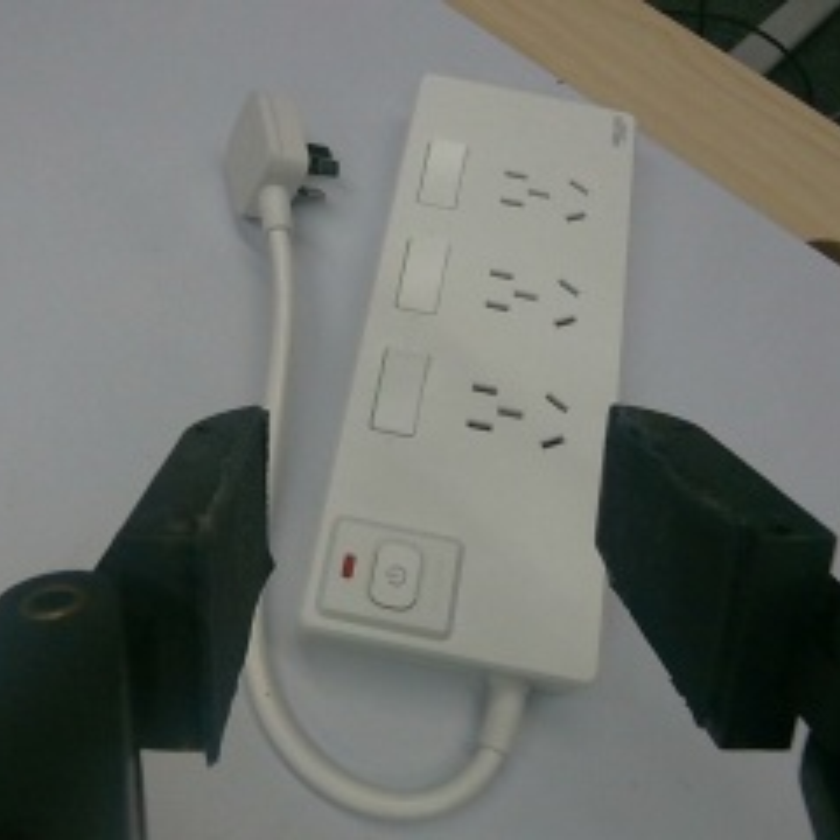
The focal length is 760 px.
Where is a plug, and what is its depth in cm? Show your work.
Position in the image: (271, 162)
Edge pixels: (231, 202), (300, 127)
Apparent size = sqrt((300 - 231)^2 + (202 - 127)^2) = 102 px
Real size ≈ 3.8 cm
Depth = focal length * real size / apparent size = 760 * 3.8 / 102 = 28.3 cm
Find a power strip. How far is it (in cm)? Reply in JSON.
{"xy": [456, 568], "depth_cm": 21.8}
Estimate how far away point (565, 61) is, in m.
0.360
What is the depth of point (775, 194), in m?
0.343
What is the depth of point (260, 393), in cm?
26.3
